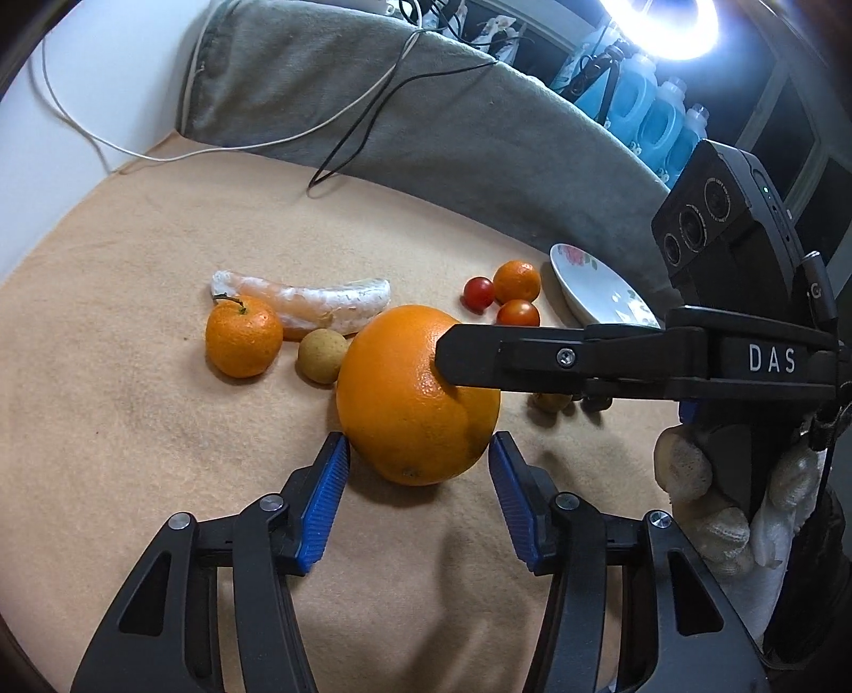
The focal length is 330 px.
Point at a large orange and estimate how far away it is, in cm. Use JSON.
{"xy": [421, 429], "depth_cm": 10.0}
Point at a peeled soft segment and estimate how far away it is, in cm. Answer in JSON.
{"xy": [341, 309], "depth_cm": 16.5}
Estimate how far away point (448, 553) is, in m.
0.12
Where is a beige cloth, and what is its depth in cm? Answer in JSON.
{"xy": [436, 578], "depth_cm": 10.8}
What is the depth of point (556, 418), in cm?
20.1
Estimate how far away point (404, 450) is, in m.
0.10
